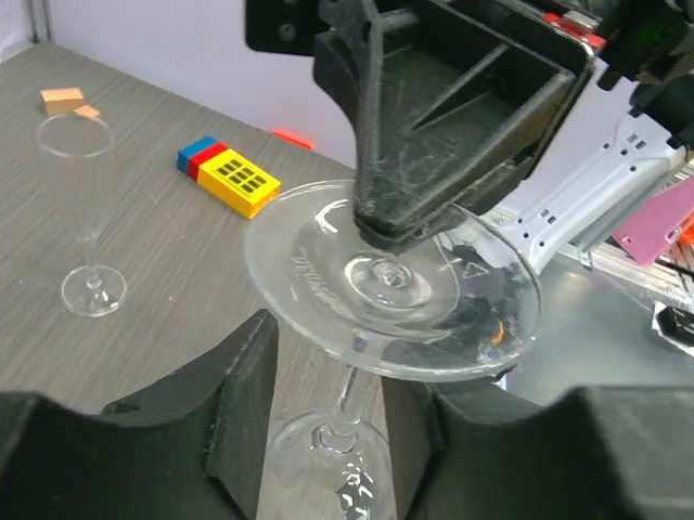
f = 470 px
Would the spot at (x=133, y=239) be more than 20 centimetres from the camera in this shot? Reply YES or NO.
YES
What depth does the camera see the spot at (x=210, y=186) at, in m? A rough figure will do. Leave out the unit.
0.65
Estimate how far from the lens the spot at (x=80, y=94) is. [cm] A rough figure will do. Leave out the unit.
66
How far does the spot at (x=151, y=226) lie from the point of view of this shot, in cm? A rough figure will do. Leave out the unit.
59
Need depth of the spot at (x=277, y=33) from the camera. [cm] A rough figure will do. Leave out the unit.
22
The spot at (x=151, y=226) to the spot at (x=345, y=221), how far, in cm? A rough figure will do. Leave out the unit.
53
